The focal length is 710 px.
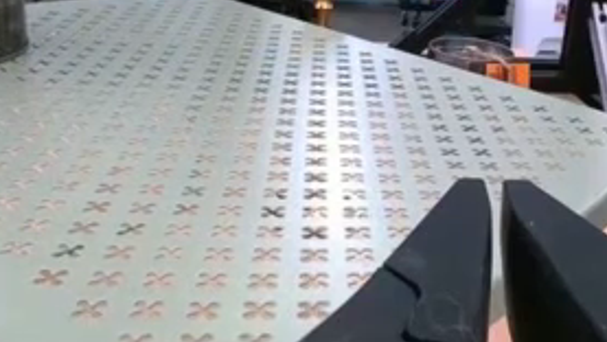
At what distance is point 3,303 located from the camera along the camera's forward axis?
161 mm

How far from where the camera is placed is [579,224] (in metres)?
0.083

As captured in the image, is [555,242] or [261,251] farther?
[261,251]

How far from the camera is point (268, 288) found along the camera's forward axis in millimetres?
165

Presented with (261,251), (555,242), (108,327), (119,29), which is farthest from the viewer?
(119,29)

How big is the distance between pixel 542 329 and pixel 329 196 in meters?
0.128

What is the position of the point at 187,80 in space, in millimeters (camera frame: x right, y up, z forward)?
(-44, 37, 291)

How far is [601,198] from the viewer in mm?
208

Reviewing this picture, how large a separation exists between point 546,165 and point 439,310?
0.574 ft

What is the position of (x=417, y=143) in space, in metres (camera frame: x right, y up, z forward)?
(0.039, 0.009, 0.240)

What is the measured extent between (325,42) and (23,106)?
142mm

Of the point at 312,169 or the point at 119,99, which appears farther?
the point at 119,99

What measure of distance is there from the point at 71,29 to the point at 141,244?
196 mm

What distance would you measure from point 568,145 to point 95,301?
16.2 centimetres

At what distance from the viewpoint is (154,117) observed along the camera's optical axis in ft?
0.836

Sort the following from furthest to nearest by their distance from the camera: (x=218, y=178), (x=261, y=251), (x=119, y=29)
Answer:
(x=119, y=29)
(x=218, y=178)
(x=261, y=251)

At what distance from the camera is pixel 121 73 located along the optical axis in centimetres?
29.5

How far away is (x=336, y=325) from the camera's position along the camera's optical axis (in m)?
0.066

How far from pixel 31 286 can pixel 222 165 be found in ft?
0.234

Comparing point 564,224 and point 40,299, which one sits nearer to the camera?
point 564,224

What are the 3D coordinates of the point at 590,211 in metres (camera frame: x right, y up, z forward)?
(0.084, -0.012, 0.201)

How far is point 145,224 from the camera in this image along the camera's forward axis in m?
0.191

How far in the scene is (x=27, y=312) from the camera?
157 millimetres
